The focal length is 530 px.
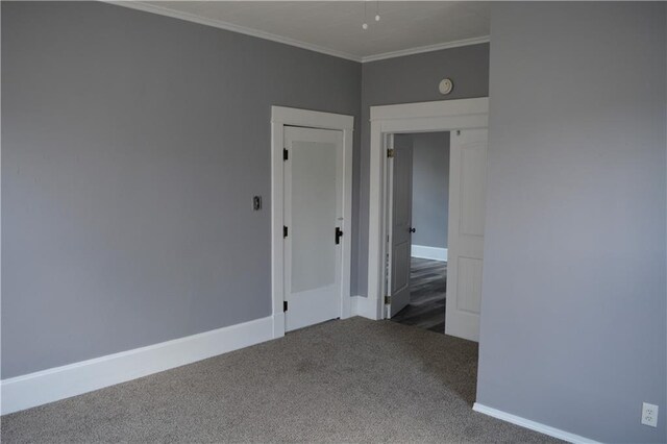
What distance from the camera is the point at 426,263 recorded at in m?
8.70

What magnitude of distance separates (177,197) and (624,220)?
9.72ft

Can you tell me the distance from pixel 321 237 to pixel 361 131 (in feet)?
3.77

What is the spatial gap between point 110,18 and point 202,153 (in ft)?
3.66

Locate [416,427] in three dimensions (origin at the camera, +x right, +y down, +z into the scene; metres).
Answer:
(0.50, 1.24, 3.19)

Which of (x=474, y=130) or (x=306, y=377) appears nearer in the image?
(x=306, y=377)

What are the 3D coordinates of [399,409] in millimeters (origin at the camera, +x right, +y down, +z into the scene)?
(430, 1215, 3439)

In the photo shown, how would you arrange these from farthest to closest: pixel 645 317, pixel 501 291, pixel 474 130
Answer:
pixel 474 130 > pixel 501 291 > pixel 645 317

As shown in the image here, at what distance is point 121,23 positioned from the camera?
3590 mm

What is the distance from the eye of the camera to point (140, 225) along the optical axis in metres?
3.79

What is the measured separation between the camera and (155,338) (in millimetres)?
3951

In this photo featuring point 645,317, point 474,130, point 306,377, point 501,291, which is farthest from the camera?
point 474,130

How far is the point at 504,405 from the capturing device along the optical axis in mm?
3281

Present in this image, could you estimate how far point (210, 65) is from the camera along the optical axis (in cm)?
412

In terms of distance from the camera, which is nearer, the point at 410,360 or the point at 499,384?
the point at 499,384

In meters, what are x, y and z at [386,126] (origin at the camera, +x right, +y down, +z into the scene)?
(0.51, -0.93, 5.15)

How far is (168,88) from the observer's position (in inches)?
153

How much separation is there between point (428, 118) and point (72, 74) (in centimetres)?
291

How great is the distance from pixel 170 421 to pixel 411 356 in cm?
199

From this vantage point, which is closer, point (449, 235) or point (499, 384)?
point (499, 384)

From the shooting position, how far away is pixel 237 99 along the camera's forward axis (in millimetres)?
4320

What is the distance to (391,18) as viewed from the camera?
3.85 metres

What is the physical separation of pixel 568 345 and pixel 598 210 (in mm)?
786
